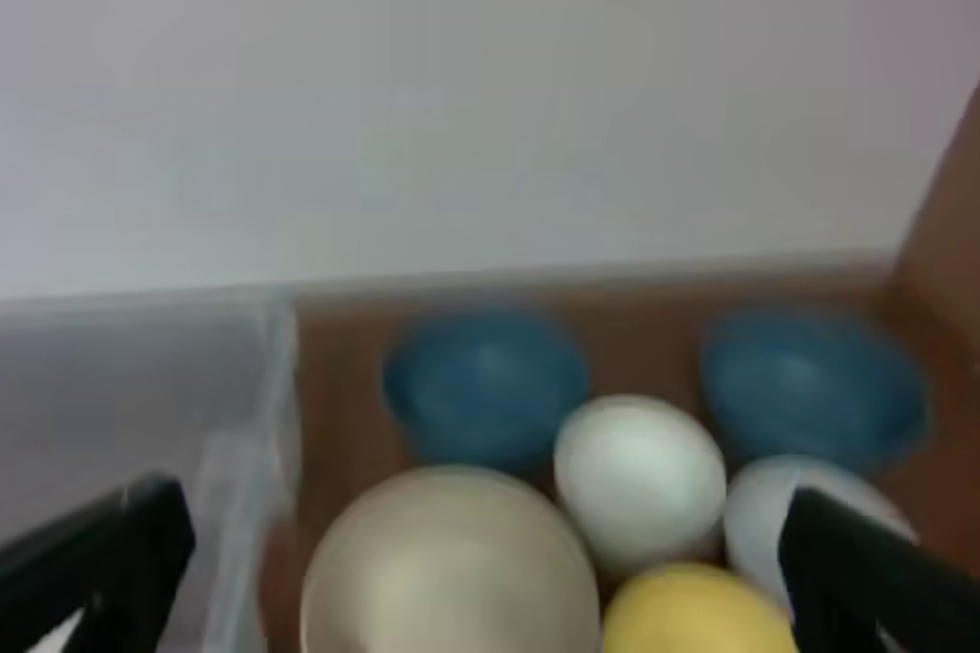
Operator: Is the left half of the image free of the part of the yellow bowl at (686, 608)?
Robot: yes
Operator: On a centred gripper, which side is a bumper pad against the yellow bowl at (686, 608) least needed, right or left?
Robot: left
